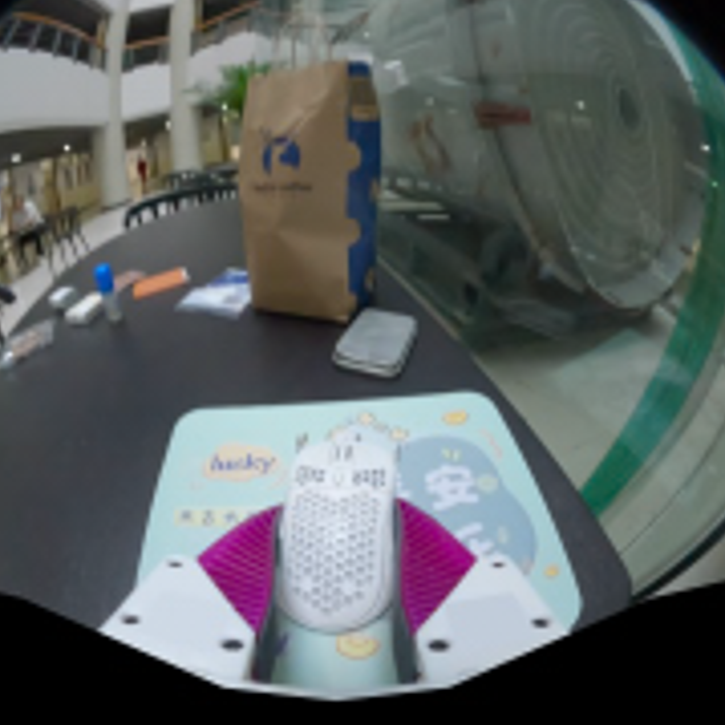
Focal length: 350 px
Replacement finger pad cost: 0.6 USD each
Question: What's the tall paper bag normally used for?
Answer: It's normally used for carrying takeaway food, drinks or other purchases.

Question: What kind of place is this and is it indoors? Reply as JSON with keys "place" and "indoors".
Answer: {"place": "public building with upper-level balconies", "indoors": true}

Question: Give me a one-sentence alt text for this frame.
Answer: A gripper with magenta ribbed fingers is positioned around a white perforated computer mouse on a printed mat, with a paper bag standing behind it.

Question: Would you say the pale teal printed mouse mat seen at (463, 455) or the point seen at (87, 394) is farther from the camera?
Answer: The point seen at (87, 394), it's more distant.

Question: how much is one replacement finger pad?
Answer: 0.6 USD

